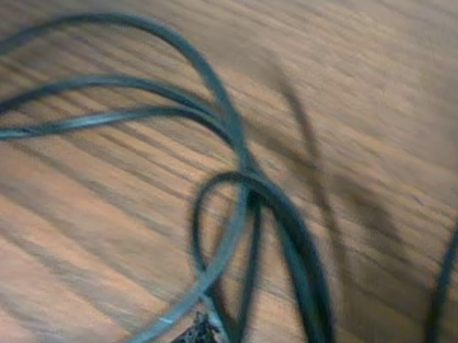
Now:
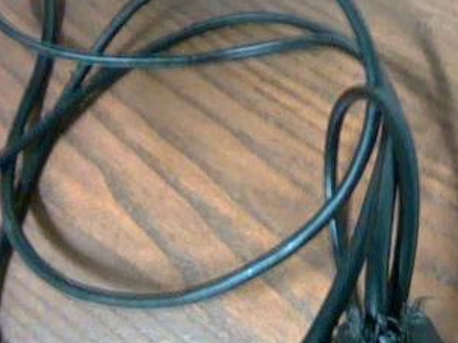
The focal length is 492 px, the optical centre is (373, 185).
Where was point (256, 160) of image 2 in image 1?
[109, 209]
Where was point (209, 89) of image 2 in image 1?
[51, 139]
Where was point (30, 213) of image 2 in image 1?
out of view
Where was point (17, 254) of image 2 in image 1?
out of view
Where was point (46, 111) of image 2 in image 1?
out of view
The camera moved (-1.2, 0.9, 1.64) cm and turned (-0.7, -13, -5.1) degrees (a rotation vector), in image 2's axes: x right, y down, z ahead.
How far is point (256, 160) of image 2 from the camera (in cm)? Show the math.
In image 1: (109, 209)
Lens distortion: small
Corrected for the turn = (109, 209) rotated by (0.7, 13, 5.1) degrees = (238, 184)
Disparity in y = 184 - 160 = 24 px
Pixels from centre = 184 - 185 = -1 px
Depth = (focal length × move down - pixels from centre × move ahead) / disparity = (492 × 0.9 - (-1) × 1.64) / 24 = (442.8 - (-1.64)) / 24 = 444.44 / 24 = 18.5 cm
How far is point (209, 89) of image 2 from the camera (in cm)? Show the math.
In image 1: (51, 139)
Lens distortion: small
Corrected for the turn = (51, 139) rotated by (0.7, 13, 5.1) degrees = (196, 117)
Disparity in y = 117 - 89 = 28 px
Pixels from centre = 117 - 185 = -68 px
Depth = (focal length × move down - pixels from centre × move ahead) / disparity = (492 × 0.9 - (-68) × 1.64) / 28 = (442.8 - (-111.52)) / 28 = 554.32 / 28 = 19.8 cm
